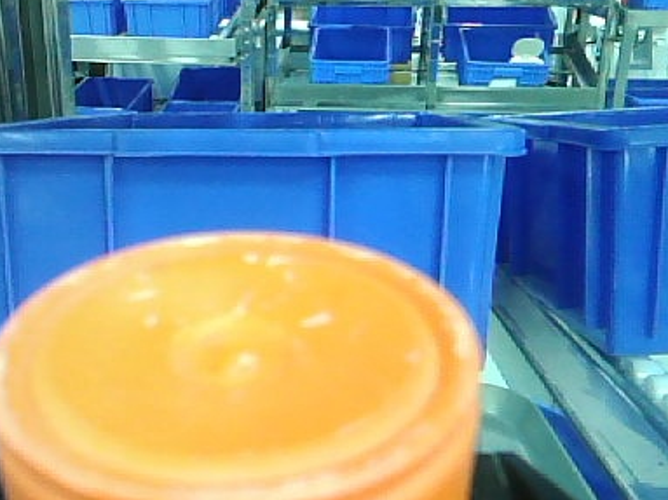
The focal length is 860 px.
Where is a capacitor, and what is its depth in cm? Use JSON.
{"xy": [234, 413], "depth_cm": 7.4}
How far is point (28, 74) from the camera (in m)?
1.014
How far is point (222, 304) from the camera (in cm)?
8.8
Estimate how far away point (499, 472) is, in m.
0.104
